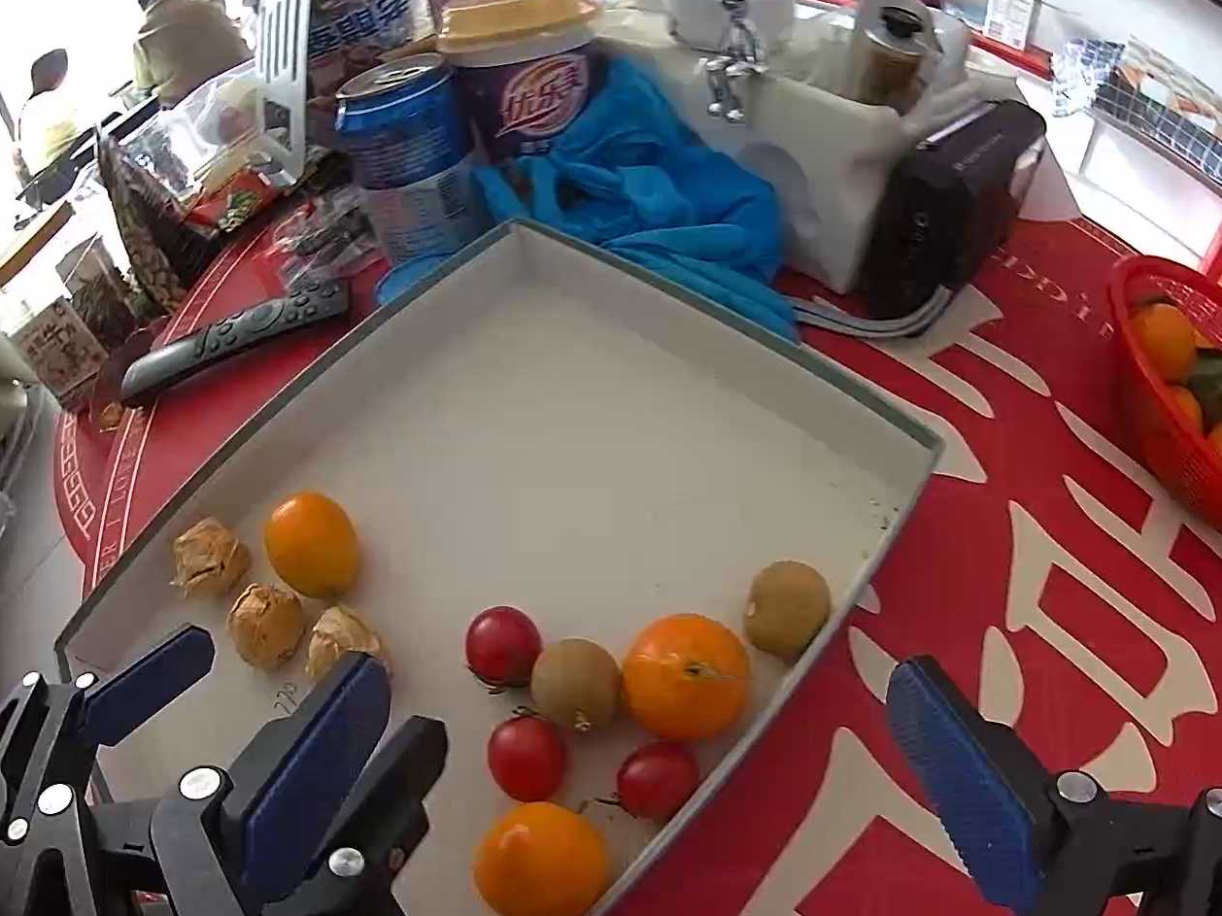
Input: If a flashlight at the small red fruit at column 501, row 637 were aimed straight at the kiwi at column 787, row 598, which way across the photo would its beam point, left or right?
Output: right
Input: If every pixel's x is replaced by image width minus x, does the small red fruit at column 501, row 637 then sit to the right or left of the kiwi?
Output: right
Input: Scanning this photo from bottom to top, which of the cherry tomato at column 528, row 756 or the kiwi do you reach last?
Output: the kiwi
